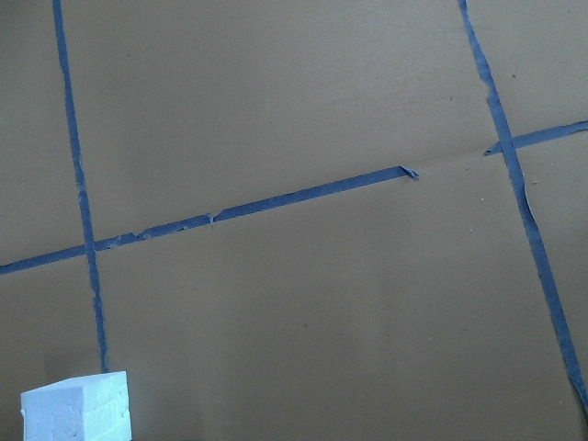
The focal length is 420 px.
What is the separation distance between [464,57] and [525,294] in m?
0.209

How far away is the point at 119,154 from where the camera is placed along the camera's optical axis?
0.422 meters

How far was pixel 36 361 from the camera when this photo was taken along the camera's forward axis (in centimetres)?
41.0

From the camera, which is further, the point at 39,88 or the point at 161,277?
the point at 39,88

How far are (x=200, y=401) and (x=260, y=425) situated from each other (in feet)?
0.188

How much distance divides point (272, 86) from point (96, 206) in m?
0.209

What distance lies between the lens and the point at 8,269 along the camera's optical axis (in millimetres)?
428

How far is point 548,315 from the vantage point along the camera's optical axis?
13.25 inches

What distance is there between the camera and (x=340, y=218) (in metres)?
0.376

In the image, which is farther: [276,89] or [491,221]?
[276,89]

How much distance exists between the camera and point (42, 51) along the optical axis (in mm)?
455

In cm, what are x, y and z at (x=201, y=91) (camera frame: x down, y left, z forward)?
(-12.5, 9.1, 41.5)

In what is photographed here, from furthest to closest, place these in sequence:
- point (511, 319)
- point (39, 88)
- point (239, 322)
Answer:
1. point (39, 88)
2. point (239, 322)
3. point (511, 319)

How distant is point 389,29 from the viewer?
390mm

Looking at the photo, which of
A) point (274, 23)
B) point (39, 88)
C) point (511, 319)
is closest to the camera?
point (511, 319)

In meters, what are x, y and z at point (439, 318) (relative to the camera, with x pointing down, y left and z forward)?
(0.082, -0.119, 0.350)

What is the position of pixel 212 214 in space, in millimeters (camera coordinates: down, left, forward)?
(-4, 77, 397)

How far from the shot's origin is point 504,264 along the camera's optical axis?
347mm

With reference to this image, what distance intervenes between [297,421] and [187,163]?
9.97 inches

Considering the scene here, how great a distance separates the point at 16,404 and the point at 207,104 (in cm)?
34.4

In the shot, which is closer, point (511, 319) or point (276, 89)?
point (511, 319)

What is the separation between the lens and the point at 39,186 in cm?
43.4

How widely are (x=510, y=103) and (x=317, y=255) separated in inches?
8.29
